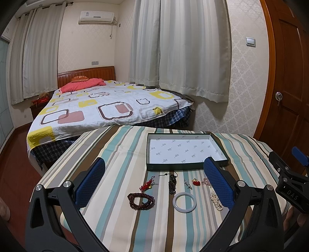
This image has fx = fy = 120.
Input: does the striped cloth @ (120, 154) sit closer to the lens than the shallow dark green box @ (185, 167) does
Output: No.
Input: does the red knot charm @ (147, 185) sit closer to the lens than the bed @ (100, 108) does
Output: Yes.
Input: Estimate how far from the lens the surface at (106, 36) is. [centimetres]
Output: 206.5 cm.
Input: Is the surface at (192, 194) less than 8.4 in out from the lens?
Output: No.
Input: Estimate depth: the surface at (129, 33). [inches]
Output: 70.8 in.
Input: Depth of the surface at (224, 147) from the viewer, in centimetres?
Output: 51.9 cm.
